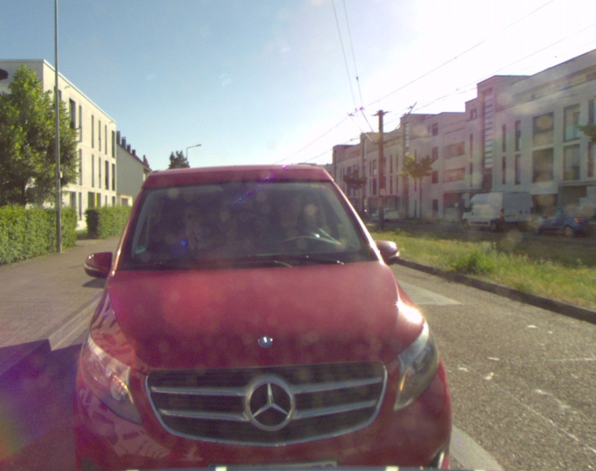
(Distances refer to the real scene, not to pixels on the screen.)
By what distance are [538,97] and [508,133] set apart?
4.15 metres

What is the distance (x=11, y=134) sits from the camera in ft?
48.6

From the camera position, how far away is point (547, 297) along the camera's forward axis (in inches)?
332

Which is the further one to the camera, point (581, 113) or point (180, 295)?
point (581, 113)

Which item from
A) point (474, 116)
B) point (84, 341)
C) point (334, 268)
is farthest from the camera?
point (474, 116)

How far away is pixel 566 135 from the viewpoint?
39.7m

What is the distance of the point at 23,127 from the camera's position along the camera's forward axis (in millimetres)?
16268

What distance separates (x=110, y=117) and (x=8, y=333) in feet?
123

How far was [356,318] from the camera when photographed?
2.67 meters

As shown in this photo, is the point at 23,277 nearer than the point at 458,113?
Yes

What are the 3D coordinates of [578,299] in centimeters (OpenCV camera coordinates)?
(389, 89, 804)

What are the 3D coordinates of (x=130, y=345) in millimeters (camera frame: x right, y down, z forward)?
(-818, 523, 2339)

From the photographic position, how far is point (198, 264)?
4075 millimetres

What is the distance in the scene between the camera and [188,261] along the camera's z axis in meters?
4.16

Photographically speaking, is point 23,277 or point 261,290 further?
point 23,277

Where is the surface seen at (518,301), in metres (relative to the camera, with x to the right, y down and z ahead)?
(3.23, 0.99, 8.39)

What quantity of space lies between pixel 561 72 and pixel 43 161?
39.3 m

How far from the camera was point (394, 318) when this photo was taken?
279 cm

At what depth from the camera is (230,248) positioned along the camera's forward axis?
5.85 metres

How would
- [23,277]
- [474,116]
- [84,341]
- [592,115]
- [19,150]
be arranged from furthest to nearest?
[474,116], [592,115], [19,150], [23,277], [84,341]

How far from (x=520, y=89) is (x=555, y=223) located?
74.3 ft

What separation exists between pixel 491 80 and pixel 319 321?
168 ft

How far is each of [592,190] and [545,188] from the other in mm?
4800
